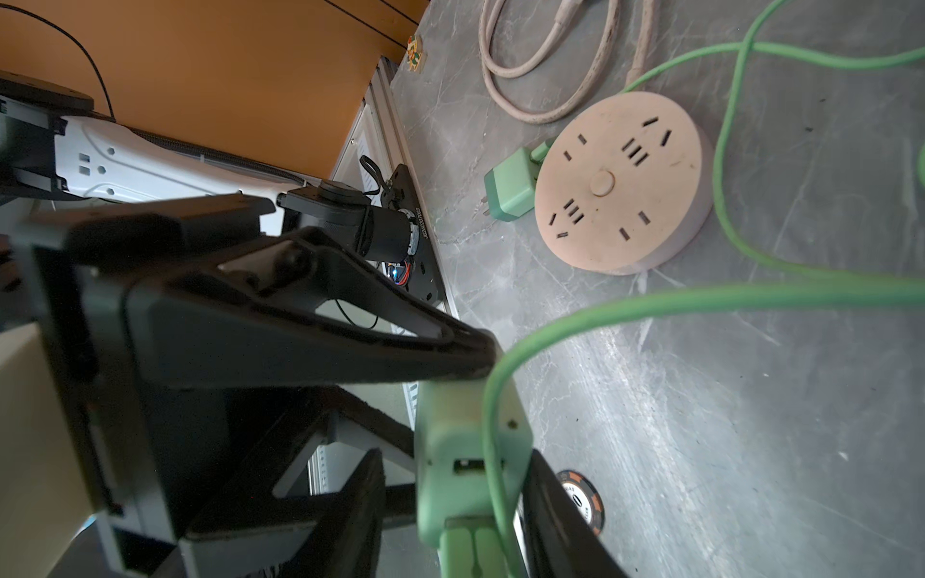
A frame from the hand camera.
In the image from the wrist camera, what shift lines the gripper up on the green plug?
Right: 0.3 centimetres, up: 2.3 centimetres.
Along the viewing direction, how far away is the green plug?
7.4 centimetres.
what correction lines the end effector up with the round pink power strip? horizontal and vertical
Right: 9.8 centimetres, up: 5.2 centimetres.
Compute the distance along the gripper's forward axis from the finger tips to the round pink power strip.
13.1 centimetres.
